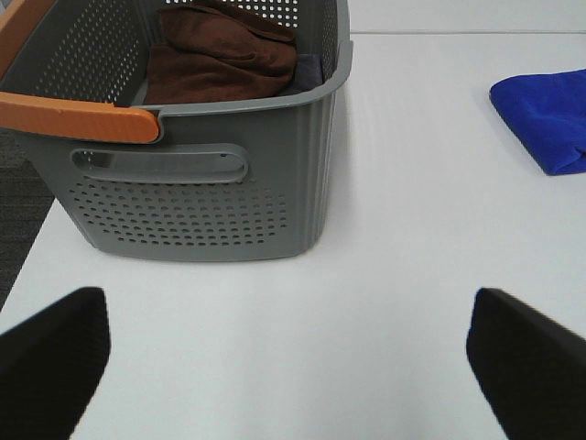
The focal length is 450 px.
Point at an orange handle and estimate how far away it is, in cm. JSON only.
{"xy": [73, 117], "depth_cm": 30.8}
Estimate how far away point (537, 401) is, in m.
0.093
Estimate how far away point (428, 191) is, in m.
0.516
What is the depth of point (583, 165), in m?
0.518
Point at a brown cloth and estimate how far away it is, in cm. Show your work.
Position in the image: (224, 55)
Edges: (150, 52), (296, 52)
Apparent span = 296 - 150 = 146 px
Physical span ≈ 21.3 cm
Depth = focal length · physical span / apparent span = 450 · 21.3 / 146 = 65.7 cm
